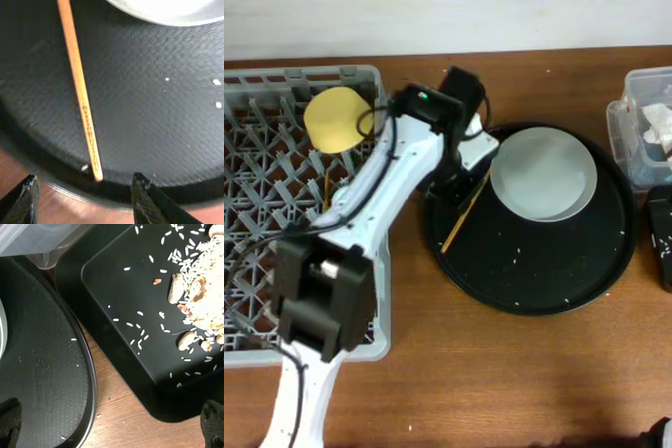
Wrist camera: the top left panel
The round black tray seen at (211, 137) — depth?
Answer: Somewhere near 20 cm.
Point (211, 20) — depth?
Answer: Somewhere near 16 cm.
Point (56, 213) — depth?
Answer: Somewhere near 20 cm.
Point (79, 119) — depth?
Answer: Somewhere near 17 cm.
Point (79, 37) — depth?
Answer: Somewhere near 15 cm.
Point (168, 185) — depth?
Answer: Somewhere near 21 cm.
